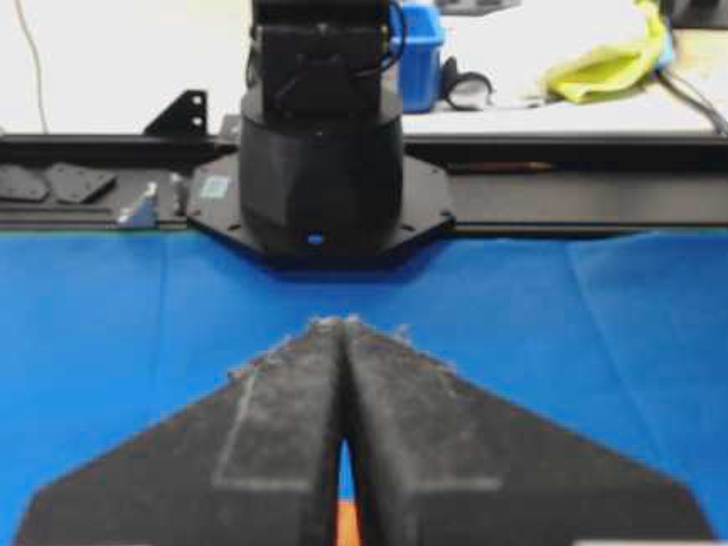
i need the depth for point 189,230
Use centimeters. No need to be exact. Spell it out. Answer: eighty centimetres
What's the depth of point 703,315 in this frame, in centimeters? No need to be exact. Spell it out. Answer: seventy-two centimetres
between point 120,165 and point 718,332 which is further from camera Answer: point 120,165
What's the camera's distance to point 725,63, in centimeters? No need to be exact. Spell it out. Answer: one hundred twenty-five centimetres
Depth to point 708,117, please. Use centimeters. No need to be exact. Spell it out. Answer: one hundred nine centimetres
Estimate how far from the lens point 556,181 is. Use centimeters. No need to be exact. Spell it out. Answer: eighty-nine centimetres
